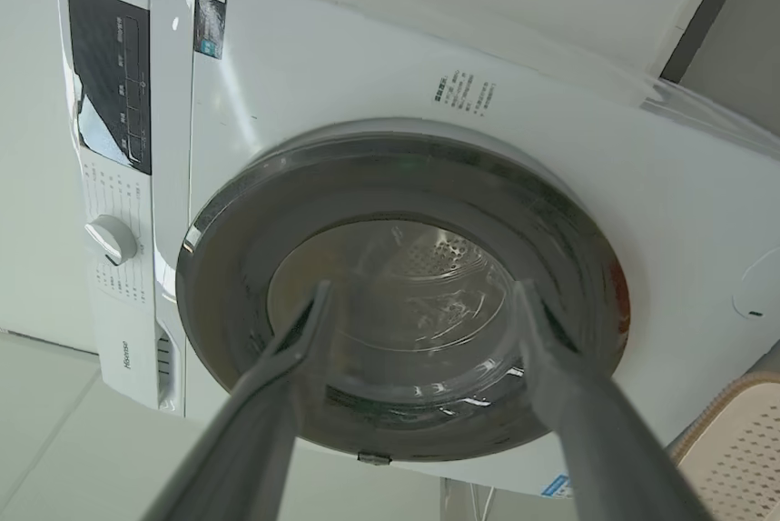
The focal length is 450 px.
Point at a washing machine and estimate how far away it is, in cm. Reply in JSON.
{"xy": [315, 145], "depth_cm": 36.5}
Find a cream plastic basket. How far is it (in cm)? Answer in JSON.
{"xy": [771, 425], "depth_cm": 47.1}
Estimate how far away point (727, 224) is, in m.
0.454
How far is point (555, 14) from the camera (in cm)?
86.1
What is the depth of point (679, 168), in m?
0.421
